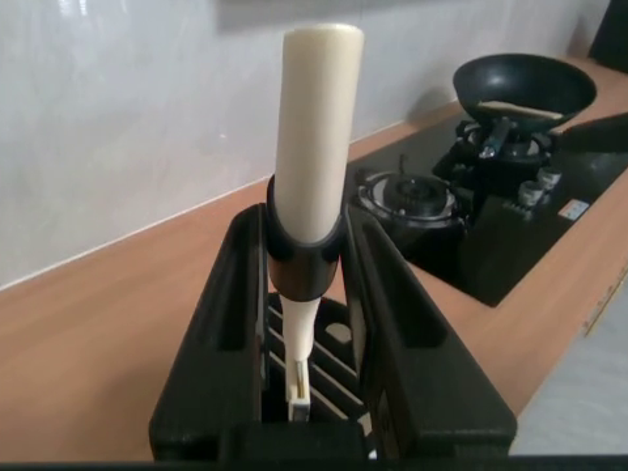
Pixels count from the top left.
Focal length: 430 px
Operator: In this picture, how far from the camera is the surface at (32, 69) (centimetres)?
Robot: 51.1 centimeters
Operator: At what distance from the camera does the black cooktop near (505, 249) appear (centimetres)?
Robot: 73.2 centimeters
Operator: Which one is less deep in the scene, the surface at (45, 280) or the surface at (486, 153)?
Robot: The surface at (45, 280)
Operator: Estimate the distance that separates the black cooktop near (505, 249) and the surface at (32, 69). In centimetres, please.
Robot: 74.8 centimeters
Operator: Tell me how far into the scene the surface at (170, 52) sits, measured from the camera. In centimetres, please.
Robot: 64.1 centimeters
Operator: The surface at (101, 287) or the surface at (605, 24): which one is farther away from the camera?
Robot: The surface at (605, 24)
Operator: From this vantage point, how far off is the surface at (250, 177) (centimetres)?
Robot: 90.0 centimeters
